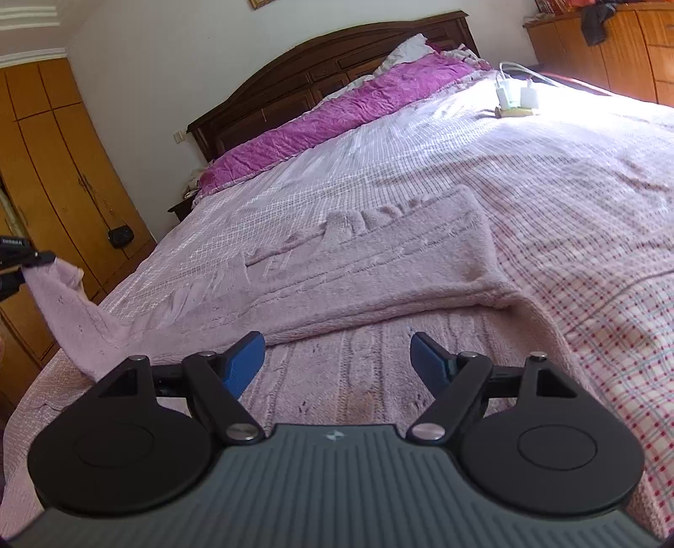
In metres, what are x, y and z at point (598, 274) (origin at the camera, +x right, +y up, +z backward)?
(0.163, -0.006, -0.147)

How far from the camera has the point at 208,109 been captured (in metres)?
2.005

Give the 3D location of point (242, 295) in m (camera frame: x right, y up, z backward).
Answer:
(-0.110, -0.036, -0.360)

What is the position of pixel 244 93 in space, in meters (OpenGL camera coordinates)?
(-0.636, 1.182, -1.901)

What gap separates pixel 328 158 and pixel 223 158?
882 mm

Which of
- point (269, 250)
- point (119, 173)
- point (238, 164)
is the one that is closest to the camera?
point (269, 250)

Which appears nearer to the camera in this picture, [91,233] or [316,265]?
[316,265]

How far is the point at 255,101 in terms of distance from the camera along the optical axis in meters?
1.917

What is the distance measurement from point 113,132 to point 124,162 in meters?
0.316

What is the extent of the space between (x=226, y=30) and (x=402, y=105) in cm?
144.9

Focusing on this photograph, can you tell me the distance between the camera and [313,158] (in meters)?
1.096

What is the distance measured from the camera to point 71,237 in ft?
5.612

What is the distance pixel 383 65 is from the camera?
1.645 meters

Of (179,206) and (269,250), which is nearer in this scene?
(269,250)

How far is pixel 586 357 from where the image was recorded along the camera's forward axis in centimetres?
11.6

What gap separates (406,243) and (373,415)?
0.592ft

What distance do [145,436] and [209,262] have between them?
53.1 centimetres

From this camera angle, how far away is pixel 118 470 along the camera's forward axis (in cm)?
3.8

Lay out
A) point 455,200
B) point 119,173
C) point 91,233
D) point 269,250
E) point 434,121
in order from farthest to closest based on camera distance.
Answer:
point 119,173 → point 91,233 → point 434,121 → point 269,250 → point 455,200

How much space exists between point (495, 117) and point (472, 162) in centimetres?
40.9

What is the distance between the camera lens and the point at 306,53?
1.761m

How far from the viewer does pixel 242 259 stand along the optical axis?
0.454 metres

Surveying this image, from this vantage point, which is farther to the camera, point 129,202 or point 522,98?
point 129,202
